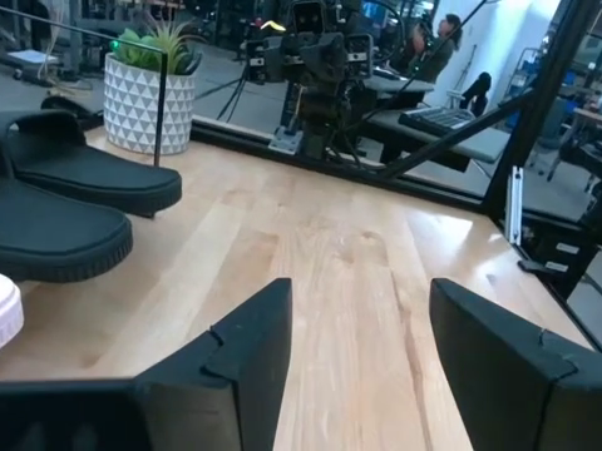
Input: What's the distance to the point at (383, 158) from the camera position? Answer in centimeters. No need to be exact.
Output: It's roughly 108cm from the lens.
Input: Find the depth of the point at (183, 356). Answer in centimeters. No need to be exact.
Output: Roughly 7cm from the viewpoint.
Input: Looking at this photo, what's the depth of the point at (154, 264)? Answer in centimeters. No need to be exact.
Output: Estimated at 41cm.
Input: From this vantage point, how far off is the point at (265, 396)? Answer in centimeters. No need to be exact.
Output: Its depth is about 8cm.
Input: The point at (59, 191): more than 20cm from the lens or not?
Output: Yes
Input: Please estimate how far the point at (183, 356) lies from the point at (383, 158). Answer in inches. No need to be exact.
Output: About 42in apart.
